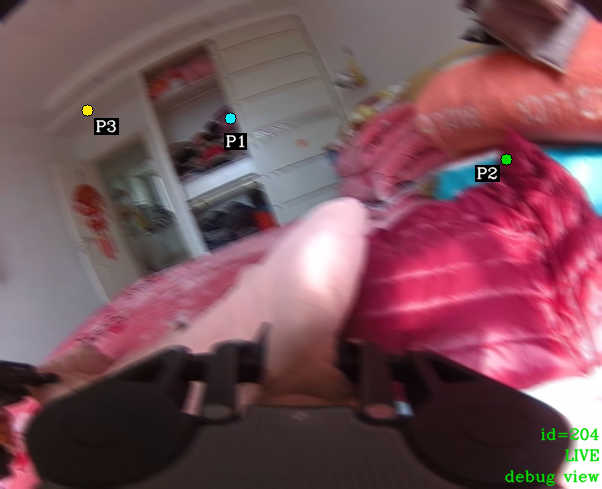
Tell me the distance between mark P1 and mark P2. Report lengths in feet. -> 8.3 ft
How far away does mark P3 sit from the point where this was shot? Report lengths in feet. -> 6.3 ft
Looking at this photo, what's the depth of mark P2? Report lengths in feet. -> 0.9 ft
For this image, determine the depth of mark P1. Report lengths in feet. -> 7.5 ft
